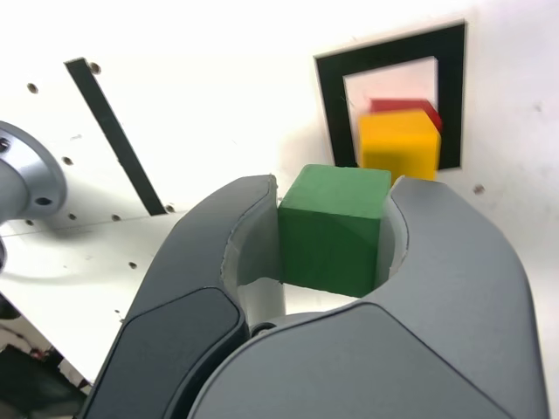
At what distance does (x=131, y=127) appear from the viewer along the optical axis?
0.947ft

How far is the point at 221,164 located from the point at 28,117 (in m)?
0.175

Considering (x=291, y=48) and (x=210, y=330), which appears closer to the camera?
(x=210, y=330)

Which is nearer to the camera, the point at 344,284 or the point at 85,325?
the point at 344,284

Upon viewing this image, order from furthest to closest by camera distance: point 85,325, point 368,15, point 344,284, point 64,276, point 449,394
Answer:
point 85,325 > point 64,276 > point 368,15 > point 344,284 > point 449,394

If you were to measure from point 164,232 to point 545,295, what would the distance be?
1.256ft

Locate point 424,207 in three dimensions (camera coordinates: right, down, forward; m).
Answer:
(0.038, -0.001, 0.087)

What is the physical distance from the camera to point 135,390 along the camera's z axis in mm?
58

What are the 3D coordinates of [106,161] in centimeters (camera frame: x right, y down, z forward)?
(-15.6, -4.5, 31.2)

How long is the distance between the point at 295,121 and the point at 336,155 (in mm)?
44

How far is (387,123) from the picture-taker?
0.202m

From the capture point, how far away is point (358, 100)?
25.1 centimetres

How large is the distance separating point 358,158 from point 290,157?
55mm

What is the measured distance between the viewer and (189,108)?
27.2 cm

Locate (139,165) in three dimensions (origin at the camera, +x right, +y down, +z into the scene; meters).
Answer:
(-0.125, -0.041, 0.309)

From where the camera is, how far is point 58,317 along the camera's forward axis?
0.474 m

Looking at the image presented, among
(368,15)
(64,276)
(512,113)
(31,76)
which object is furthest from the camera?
(64,276)

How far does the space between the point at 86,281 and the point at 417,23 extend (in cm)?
43.6

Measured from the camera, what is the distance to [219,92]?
0.262m

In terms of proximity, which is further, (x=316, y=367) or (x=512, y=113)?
(x=512, y=113)

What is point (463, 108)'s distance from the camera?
0.243 m

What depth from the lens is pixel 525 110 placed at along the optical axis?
238 mm

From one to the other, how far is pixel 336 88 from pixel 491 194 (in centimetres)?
15.5
